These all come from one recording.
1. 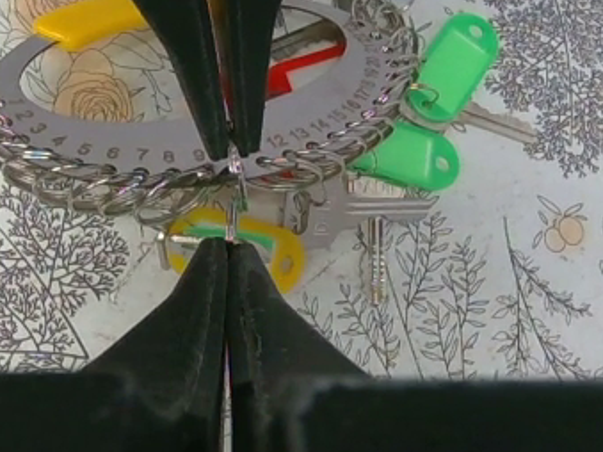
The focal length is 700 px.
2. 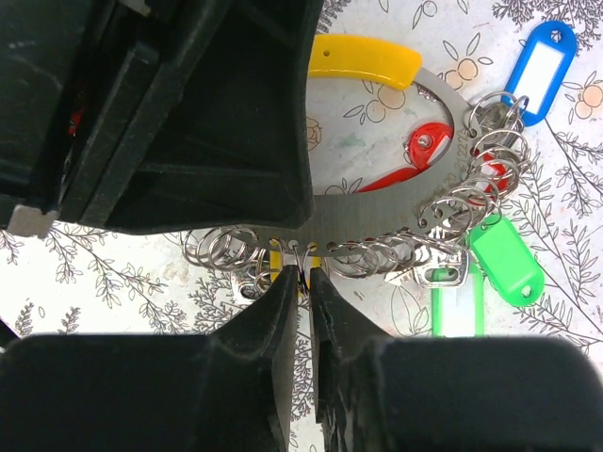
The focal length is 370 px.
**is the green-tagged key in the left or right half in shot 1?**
Right

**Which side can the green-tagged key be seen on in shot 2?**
Right

